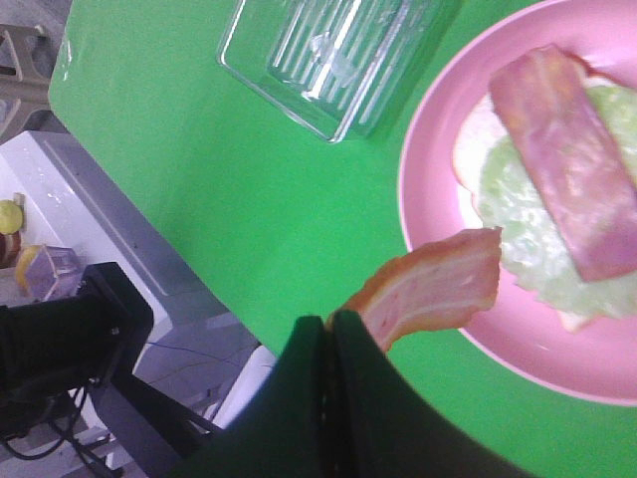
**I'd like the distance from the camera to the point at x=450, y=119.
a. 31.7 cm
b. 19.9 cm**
a

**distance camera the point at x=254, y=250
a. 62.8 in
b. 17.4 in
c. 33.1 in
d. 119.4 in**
b

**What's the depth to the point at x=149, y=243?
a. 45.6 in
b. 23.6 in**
a

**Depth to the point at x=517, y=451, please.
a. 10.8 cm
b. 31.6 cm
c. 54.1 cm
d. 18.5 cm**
b

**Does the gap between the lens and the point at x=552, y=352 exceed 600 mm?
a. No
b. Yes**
a

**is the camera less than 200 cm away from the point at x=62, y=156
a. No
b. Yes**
b

